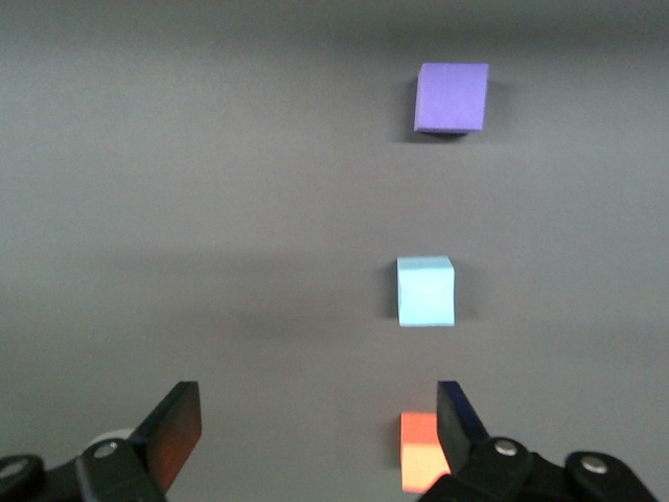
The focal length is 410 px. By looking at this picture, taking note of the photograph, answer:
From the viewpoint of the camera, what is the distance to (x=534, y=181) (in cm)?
45.4

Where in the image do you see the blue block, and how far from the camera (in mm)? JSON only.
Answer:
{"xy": [424, 291], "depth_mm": 429}

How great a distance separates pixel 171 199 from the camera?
505mm

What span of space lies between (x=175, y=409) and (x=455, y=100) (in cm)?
37.0

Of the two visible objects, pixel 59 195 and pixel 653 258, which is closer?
pixel 653 258

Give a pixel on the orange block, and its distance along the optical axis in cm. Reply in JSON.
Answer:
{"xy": [420, 451], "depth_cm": 47.6}

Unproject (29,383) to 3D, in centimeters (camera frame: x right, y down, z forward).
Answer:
(-45.3, 19.3, 59.0)

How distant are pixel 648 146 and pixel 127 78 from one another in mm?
597

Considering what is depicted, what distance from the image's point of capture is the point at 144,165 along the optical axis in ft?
1.64

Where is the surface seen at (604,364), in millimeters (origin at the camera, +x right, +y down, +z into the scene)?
(326, 136, 489)

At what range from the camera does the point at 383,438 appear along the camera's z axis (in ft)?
1.79

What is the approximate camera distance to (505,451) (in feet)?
0.34

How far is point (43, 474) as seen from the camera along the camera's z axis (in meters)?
0.10

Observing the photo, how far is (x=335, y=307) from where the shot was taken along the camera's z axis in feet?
1.68

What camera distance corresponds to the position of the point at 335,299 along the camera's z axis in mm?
510

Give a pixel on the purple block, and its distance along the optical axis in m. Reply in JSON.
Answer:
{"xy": [451, 98], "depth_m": 0.393}

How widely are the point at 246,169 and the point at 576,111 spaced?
37.6cm

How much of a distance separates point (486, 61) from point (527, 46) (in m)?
0.04

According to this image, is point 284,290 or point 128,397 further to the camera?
point 128,397

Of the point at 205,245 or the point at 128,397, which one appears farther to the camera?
the point at 128,397
